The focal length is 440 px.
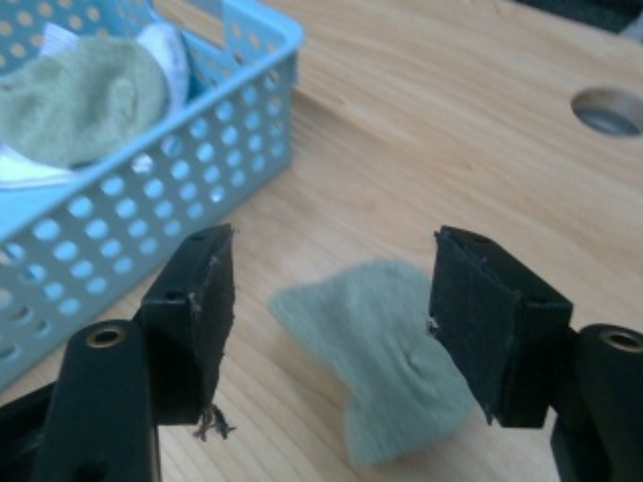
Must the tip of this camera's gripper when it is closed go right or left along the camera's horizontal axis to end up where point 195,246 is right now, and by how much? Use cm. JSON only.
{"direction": "left", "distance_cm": 2.8}

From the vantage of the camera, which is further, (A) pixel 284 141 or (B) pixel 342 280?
(A) pixel 284 141

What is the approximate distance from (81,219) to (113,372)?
0.428 ft

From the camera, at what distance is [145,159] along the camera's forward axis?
181 mm

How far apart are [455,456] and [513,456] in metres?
0.023

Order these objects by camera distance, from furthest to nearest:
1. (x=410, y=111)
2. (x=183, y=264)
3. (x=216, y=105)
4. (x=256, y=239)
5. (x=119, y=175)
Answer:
1. (x=410, y=111)
2. (x=256, y=239)
3. (x=216, y=105)
4. (x=119, y=175)
5. (x=183, y=264)

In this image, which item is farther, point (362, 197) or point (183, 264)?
point (362, 197)

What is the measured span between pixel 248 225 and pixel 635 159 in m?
0.232

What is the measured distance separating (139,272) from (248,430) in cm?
9.5

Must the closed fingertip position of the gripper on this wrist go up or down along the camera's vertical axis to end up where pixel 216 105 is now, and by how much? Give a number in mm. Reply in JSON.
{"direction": "up", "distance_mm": 66}

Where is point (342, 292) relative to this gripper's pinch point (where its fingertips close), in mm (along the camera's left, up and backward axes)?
(-8, -17, -86)

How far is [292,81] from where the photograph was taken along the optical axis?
21.8 cm

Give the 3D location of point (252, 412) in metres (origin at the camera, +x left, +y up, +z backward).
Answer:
(0.030, -0.075, -0.188)

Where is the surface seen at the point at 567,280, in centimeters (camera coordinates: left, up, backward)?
(-12.1, -1.9, -22.5)

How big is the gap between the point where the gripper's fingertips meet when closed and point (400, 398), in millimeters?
85

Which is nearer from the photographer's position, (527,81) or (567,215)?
(567,215)

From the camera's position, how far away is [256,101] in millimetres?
205

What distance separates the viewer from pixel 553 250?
235mm

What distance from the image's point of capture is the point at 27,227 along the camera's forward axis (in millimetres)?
148

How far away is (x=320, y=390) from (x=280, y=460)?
0.109 ft

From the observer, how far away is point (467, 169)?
26.8 centimetres

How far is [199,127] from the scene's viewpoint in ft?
0.612

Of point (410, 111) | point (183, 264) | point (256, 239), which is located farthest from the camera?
point (410, 111)

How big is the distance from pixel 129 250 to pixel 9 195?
0.122 metres

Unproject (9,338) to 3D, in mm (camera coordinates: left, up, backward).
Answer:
(132, -41, -175)

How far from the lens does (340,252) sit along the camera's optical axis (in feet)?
0.771

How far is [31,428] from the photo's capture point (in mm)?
61
